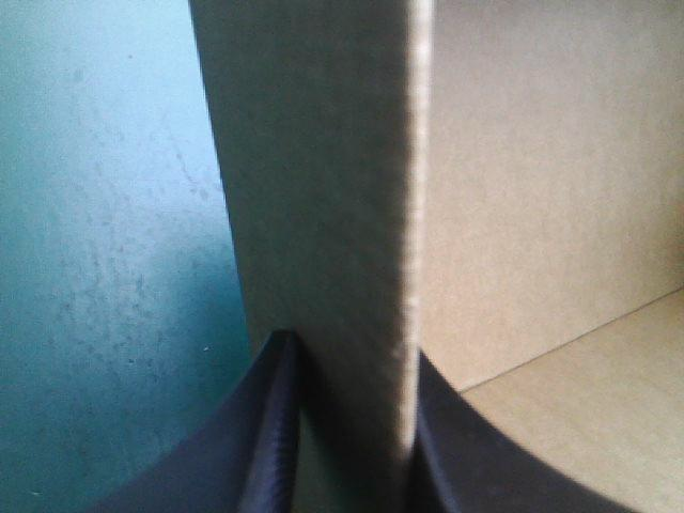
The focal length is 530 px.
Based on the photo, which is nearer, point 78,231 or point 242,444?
point 242,444

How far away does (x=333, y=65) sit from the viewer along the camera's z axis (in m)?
0.073

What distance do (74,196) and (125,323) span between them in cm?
7.7

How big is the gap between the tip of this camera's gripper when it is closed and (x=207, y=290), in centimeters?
21.4

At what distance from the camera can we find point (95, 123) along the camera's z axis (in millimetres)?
312

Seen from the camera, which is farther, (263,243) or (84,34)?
(84,34)

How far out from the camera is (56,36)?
1.035ft

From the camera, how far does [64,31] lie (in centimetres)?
31.8

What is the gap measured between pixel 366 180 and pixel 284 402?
0.040 m

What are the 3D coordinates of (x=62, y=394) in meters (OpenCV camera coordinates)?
(-0.143, 0.086, 0.278)

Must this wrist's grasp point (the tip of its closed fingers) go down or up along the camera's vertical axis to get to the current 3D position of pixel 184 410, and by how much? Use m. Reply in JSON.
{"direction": "down", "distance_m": 0.070}

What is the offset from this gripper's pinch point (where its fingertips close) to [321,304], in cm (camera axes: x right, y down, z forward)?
(-0.5, -1.8, -2.3)

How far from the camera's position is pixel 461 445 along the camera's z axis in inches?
2.86

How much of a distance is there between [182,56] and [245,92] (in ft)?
0.864

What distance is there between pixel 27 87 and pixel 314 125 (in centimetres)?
28.6

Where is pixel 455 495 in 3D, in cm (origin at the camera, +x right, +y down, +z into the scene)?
(1.3, 3.0, 6.0)

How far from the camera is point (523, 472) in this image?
2.58 inches

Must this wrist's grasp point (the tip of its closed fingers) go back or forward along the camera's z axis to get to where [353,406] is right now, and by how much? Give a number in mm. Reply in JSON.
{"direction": "back", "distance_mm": 27}

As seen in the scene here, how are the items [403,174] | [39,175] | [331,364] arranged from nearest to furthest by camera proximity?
[403,174] → [331,364] → [39,175]

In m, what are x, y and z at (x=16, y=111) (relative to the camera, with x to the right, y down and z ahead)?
(-0.178, -0.066, 0.297)

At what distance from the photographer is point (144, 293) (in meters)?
0.304

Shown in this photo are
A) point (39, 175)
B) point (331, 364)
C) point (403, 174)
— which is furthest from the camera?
point (39, 175)

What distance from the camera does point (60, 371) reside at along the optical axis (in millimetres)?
280

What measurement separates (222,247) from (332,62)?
0.874ft

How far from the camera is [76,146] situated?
0.305m

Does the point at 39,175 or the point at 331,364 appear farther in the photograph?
the point at 39,175
